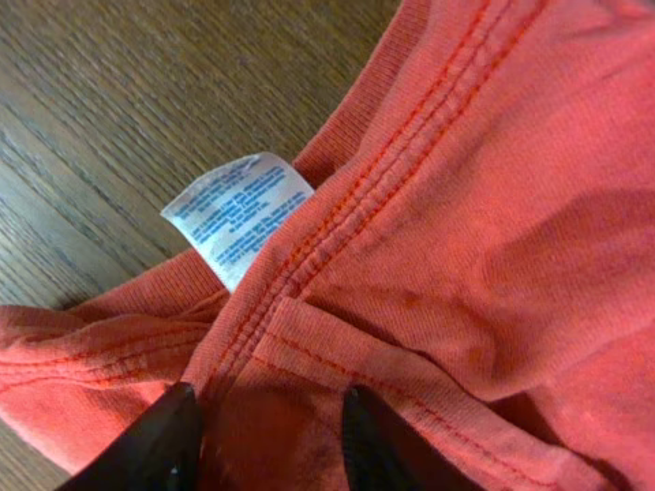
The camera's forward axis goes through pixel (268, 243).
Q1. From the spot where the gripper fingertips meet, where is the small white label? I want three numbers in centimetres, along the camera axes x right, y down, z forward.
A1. (-0.8, -4.5, 1.5)

